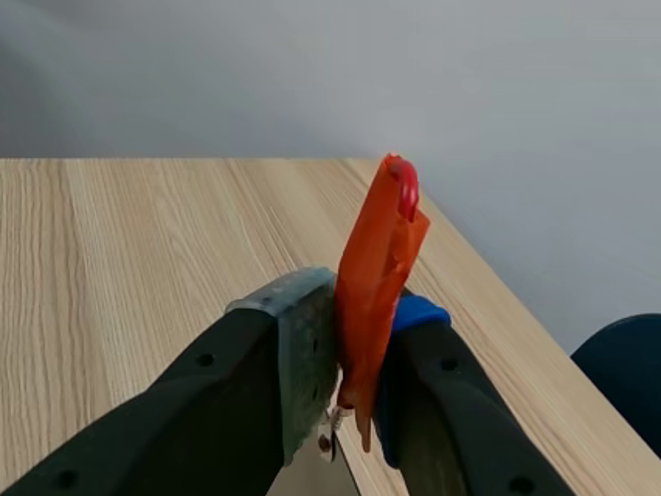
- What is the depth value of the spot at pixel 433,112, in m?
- That's 0.747 m.
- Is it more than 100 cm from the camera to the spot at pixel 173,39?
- No.
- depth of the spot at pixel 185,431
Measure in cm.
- 7.6 cm or so.
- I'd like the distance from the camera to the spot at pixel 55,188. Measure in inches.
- Depth: 24.1 in.
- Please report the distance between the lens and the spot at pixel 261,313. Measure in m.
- 0.104 m.
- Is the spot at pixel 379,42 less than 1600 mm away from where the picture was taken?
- Yes.
